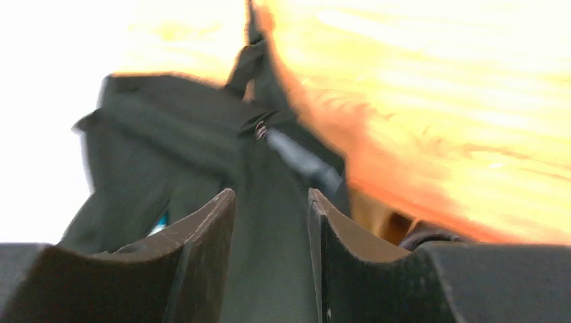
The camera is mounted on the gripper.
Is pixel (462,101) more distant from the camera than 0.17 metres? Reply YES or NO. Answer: YES
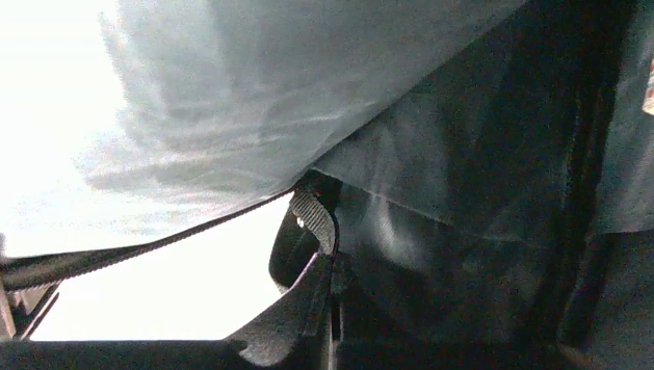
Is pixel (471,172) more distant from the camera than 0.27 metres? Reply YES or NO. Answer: NO
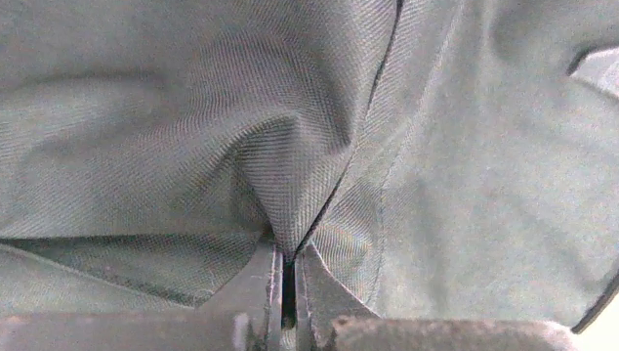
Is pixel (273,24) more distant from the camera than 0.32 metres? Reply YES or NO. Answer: NO
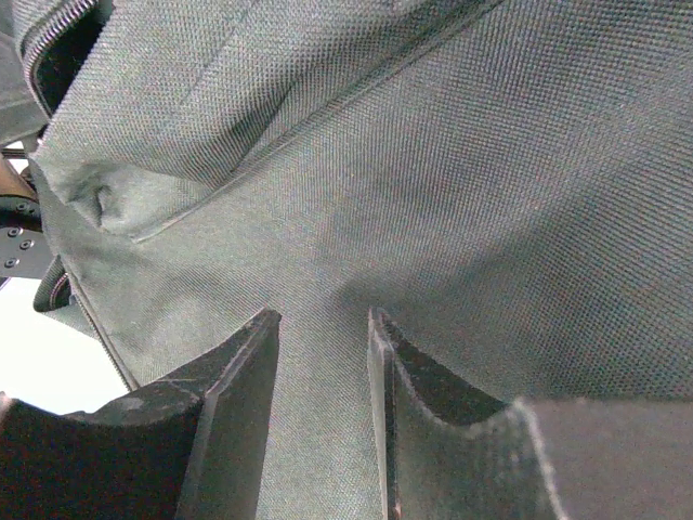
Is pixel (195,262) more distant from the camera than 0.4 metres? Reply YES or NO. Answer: NO
